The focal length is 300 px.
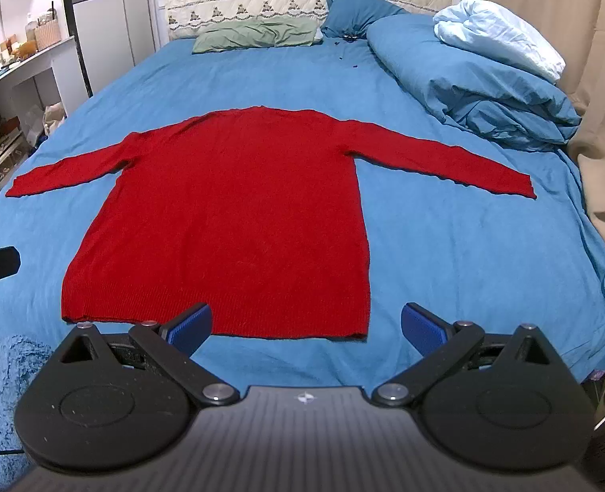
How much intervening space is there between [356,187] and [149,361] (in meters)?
0.303

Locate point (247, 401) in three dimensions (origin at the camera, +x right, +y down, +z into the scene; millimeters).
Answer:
(-11, 32, 55)

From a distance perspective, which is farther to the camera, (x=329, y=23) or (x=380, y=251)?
(x=329, y=23)

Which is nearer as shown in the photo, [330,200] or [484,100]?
[330,200]

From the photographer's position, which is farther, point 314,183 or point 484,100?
point 484,100

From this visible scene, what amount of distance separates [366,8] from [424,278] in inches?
60.06

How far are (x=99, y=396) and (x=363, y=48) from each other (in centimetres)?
144.9

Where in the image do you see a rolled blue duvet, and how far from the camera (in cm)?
(480, 85), 55.7 cm

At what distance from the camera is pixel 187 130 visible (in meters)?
0.456

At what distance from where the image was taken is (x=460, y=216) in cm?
30.7

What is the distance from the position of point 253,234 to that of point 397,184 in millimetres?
186

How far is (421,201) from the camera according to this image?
1.056 ft

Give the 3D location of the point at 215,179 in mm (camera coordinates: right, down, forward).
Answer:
(-107, -81, 348)

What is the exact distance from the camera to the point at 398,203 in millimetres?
319

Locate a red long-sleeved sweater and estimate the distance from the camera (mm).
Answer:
[237,213], 304 mm

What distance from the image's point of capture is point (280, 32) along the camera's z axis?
43.06 inches

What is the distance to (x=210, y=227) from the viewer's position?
0.289 metres

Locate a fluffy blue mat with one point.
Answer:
(6, 388)

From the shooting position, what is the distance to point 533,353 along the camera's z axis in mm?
67

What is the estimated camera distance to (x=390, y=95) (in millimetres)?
719

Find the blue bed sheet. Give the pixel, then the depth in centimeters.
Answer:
[460,237], 28.4 centimeters
